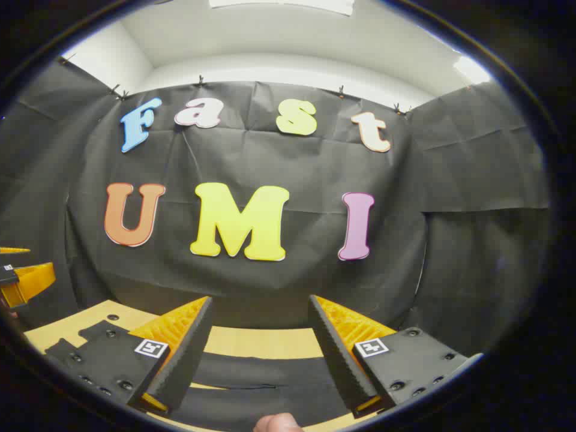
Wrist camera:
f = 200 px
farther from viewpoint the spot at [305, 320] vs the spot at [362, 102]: spot at [362, 102]
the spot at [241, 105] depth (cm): 76
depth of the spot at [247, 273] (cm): 65
